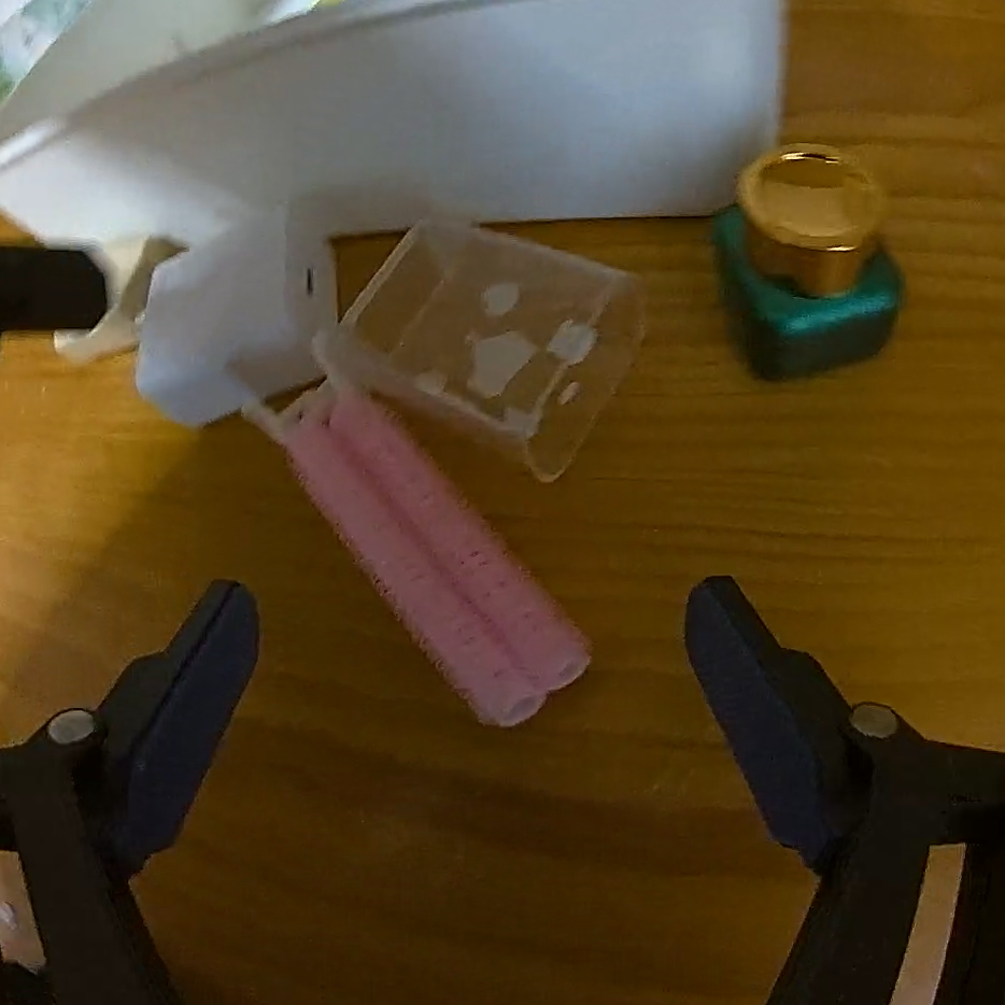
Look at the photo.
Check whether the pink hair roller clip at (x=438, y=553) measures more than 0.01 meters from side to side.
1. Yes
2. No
1

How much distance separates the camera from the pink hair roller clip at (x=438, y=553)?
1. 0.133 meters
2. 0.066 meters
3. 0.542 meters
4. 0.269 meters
1

